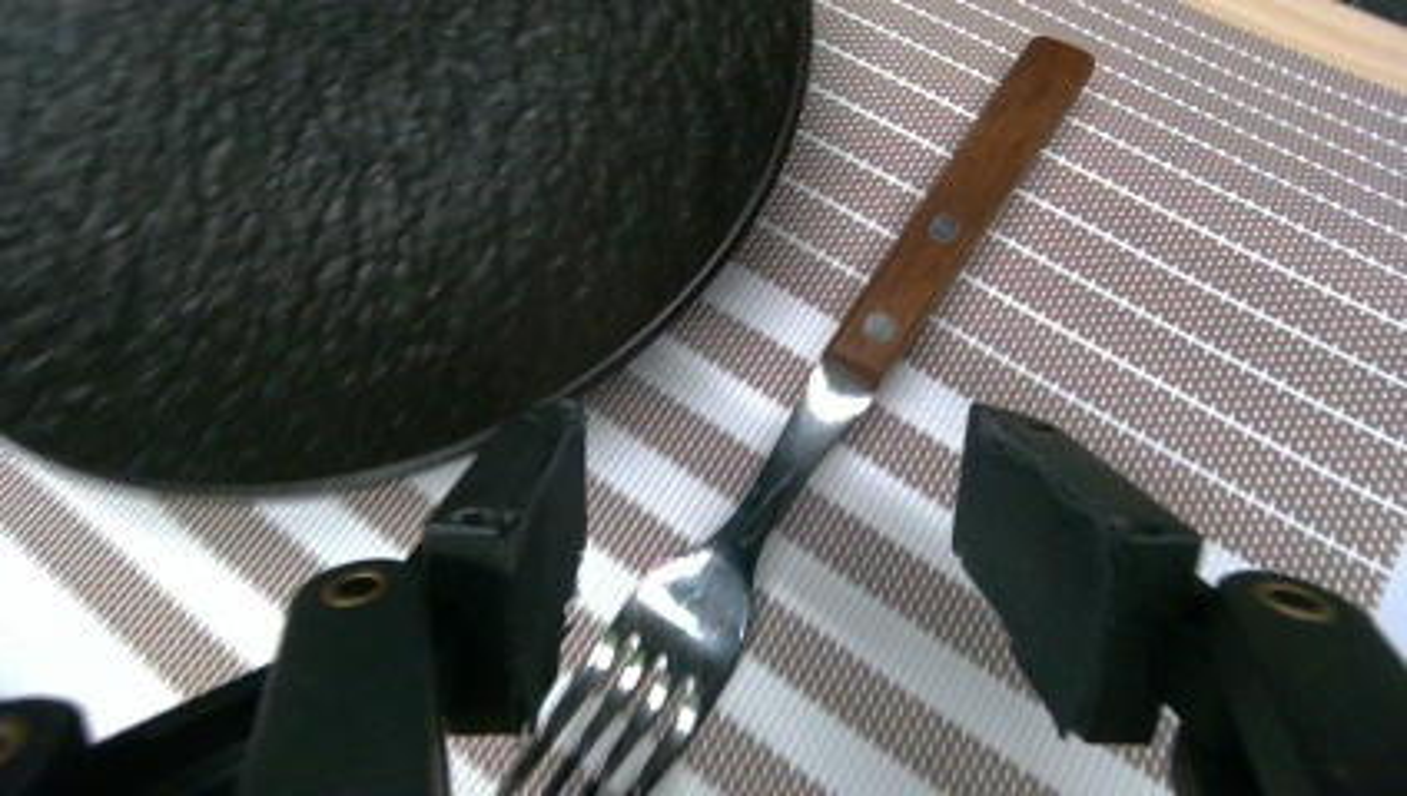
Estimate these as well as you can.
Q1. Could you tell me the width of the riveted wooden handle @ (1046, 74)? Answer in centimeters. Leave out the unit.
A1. 1.4

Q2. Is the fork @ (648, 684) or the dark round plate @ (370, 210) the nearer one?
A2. fork

